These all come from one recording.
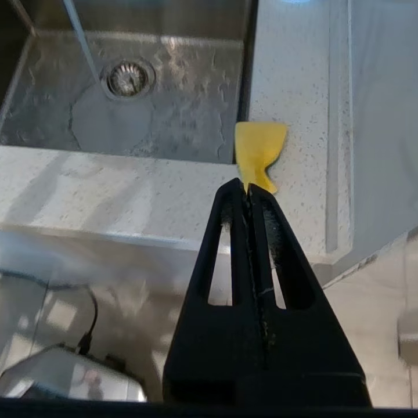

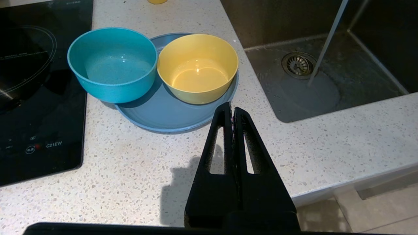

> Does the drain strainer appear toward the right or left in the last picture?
right
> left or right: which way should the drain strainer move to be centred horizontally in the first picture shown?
right
